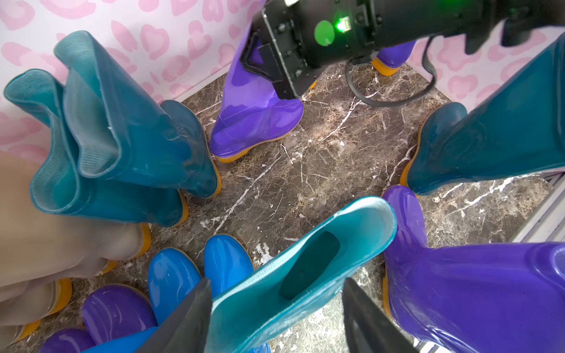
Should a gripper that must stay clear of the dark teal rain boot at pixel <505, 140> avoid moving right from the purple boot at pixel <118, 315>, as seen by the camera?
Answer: Yes
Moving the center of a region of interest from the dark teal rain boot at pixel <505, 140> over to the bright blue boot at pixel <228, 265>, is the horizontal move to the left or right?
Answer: Left
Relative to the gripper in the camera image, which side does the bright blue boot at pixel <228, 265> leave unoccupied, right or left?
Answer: Right
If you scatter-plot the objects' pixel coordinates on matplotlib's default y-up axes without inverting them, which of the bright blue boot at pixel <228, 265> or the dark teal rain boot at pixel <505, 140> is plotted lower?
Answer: The dark teal rain boot
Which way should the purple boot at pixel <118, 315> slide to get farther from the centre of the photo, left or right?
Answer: Left
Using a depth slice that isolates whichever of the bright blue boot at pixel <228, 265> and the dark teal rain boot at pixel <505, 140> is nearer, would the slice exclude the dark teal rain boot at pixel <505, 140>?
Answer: No
